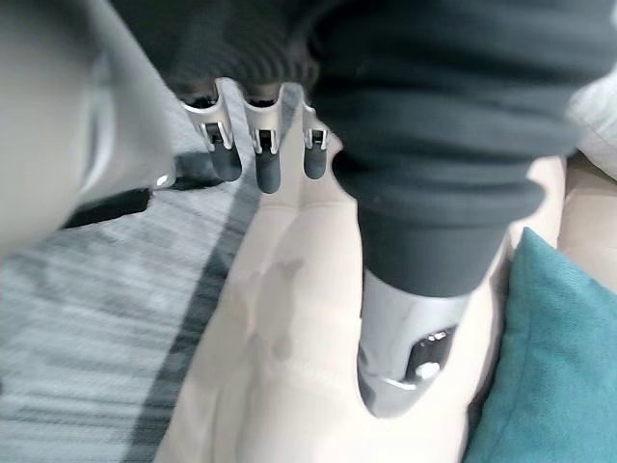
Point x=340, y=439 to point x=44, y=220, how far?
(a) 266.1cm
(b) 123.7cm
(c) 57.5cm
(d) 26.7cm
(d) 26.7cm

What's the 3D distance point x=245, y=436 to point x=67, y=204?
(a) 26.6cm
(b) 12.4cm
(a) 26.6cm

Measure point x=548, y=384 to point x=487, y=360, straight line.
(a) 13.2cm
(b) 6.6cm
(b) 6.6cm

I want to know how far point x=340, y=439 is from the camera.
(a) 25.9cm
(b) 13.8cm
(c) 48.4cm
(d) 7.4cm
(a) 25.9cm

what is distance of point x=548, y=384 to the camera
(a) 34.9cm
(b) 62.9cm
(a) 34.9cm

